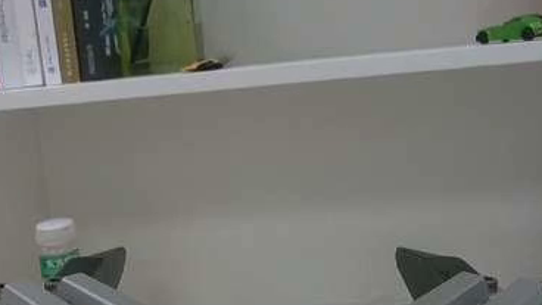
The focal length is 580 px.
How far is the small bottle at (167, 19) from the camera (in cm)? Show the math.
Physical span ≈ 9.1 cm
Edges: (119, 23), (198, 17)
Apparent span = √((198 − 119)² + (23 − 17)²) = 79 px
Distance from the camera = focal length × physical span ÷ apparent span = 580 × 9.1 ÷ 79 = 66.8 cm
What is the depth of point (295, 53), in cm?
75.8
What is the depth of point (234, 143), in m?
0.788
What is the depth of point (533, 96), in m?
0.750
